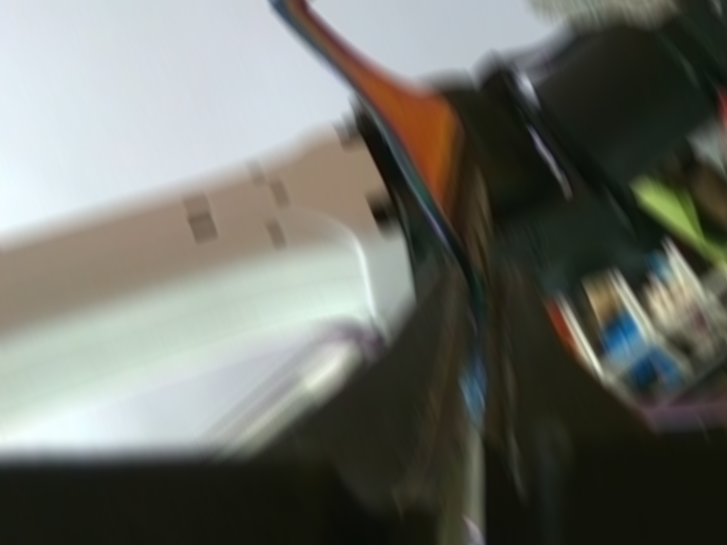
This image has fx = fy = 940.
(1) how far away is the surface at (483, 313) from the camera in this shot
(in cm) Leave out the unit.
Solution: 12
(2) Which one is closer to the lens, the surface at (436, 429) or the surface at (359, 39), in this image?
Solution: surface at (436, 429)
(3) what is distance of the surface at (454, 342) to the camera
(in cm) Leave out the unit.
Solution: 11
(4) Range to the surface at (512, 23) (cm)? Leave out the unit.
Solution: 69
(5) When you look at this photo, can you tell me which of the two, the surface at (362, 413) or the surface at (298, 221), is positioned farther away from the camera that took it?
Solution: surface at (298, 221)
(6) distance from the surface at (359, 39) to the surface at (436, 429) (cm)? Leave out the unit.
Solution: 62
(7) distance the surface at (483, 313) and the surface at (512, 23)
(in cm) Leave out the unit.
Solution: 61
